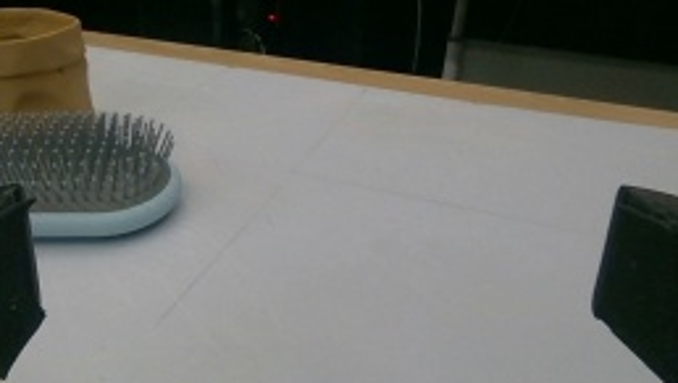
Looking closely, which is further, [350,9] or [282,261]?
[350,9]

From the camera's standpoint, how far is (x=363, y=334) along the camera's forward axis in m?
0.22

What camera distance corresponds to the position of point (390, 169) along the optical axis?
0.34 metres

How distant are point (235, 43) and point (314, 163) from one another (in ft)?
5.71

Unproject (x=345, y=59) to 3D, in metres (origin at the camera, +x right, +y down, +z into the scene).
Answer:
(0.015, -0.402, 1.743)

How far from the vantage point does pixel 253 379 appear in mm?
194

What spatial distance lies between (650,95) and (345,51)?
82.2cm

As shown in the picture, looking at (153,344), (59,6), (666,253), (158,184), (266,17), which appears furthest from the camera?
(266,17)

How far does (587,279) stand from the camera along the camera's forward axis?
0.26 m

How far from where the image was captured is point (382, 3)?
1669mm

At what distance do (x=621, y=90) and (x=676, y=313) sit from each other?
171.5cm

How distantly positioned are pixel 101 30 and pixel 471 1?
103.6 centimetres

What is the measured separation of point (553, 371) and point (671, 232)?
139 mm

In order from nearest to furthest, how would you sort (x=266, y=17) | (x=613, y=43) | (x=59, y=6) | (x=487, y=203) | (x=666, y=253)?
1. (x=666, y=253)
2. (x=487, y=203)
3. (x=59, y=6)
4. (x=613, y=43)
5. (x=266, y=17)

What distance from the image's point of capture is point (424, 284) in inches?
9.63

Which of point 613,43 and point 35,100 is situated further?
point 613,43

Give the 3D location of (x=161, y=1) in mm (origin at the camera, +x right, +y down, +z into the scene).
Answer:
(-472, -507, 1466)

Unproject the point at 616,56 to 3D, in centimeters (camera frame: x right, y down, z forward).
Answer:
(73.8, -36.6, 163.6)

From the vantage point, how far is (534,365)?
209 mm

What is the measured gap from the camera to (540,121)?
16.00 inches

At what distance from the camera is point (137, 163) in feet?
0.87

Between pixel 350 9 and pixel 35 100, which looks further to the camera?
pixel 350 9

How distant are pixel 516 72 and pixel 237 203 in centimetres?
154.0
